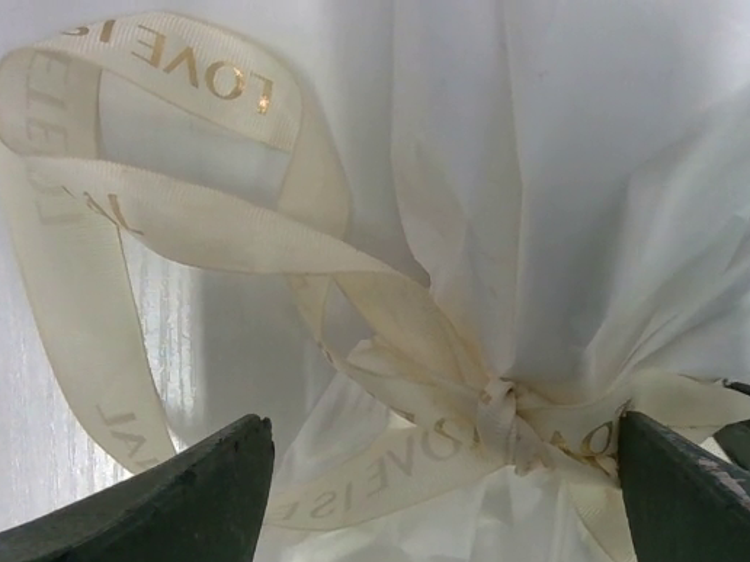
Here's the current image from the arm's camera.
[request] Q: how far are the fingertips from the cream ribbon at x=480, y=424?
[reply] 0.9 cm away.
